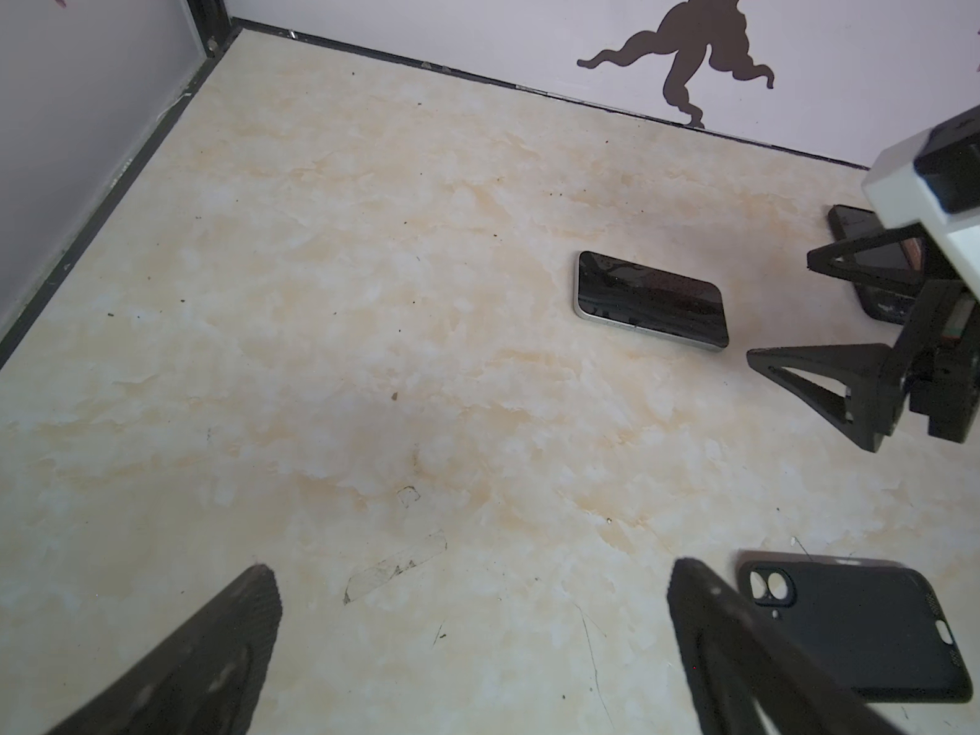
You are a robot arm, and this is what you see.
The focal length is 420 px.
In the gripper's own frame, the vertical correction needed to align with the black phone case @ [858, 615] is 19.4 cm down.
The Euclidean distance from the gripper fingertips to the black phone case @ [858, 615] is 35.4 cm.
